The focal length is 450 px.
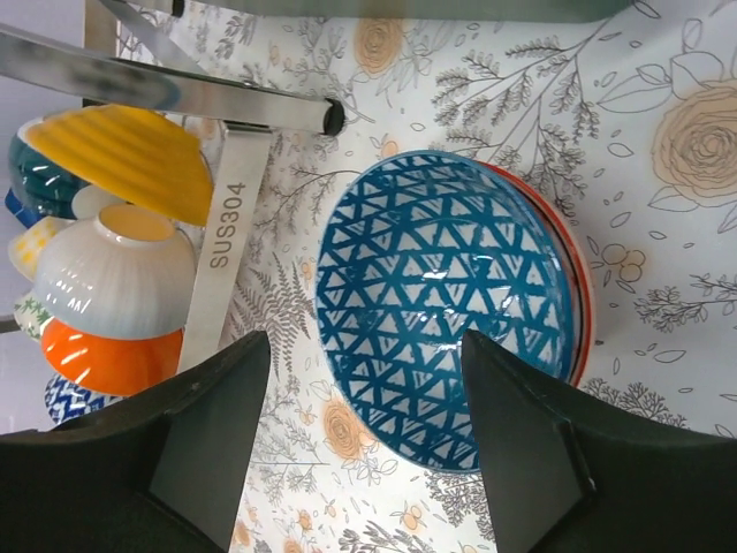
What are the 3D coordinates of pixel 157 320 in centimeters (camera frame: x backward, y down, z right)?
(-33.2, 2.9, -15.6)

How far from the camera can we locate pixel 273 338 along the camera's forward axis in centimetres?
38.7

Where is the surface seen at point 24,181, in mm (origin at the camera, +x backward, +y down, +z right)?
(-363, -81, -279)

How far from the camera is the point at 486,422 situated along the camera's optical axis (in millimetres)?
119

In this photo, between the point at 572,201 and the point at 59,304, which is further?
the point at 59,304

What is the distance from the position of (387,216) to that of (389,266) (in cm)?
2.7

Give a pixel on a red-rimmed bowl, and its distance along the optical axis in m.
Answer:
[584,304], 0.139 m

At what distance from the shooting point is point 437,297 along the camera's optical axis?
21.4 cm

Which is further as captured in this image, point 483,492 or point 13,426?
point 13,426

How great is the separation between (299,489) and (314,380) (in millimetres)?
112

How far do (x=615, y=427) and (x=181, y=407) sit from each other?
7.4 cm

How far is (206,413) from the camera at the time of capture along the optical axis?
9.3 centimetres

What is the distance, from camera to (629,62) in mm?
174

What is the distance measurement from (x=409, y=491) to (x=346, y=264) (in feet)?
0.568

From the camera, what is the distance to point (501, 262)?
191mm

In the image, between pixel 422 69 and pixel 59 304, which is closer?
pixel 422 69

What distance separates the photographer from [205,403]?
0.092 meters

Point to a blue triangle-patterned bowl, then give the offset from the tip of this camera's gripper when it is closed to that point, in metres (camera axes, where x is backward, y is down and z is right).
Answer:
(443, 311), offset (-0.064, -0.005, 0.037)

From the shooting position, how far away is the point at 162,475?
0.073 m

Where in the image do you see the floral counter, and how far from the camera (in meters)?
[668, 138], 0.168 meters
